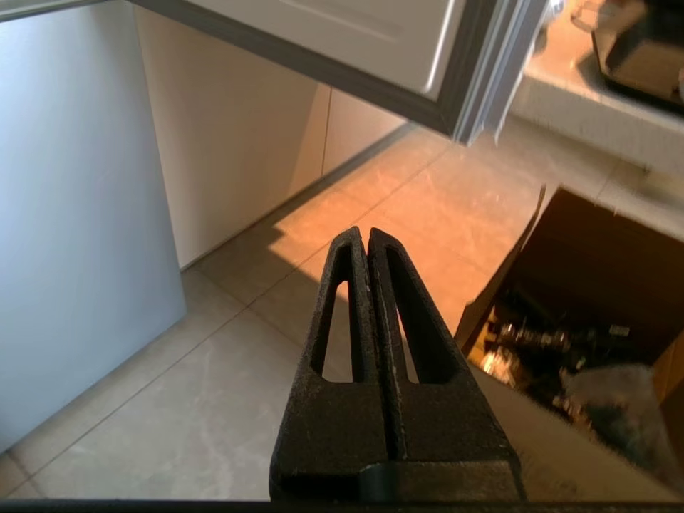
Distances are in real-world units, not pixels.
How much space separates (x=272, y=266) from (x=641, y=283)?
0.926 meters

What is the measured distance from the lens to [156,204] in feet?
2.922

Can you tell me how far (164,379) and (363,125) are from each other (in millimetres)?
1015

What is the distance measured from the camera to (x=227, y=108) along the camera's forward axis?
1.020 m

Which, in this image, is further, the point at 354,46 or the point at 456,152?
the point at 456,152

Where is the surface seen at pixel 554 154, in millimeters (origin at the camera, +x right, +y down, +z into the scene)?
(908, -439, 1989)

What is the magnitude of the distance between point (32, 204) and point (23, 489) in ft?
1.889

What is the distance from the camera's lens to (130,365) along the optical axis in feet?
3.504

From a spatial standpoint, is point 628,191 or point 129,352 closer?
point 129,352

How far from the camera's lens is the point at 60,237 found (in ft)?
2.461

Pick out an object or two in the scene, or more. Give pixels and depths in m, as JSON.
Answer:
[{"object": "tiled floor", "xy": [167, 398], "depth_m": 1.028}, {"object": "open cardboard box", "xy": [667, 286], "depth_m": 1.020}]

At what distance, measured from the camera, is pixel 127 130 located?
0.755 meters

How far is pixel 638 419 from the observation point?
2.490ft

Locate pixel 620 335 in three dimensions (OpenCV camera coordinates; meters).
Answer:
(0.677, 0.192, 1.133)

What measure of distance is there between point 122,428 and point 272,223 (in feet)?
2.394

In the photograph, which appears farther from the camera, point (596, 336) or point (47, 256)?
point (596, 336)

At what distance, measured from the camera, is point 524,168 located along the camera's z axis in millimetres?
1881

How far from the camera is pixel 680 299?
1021mm
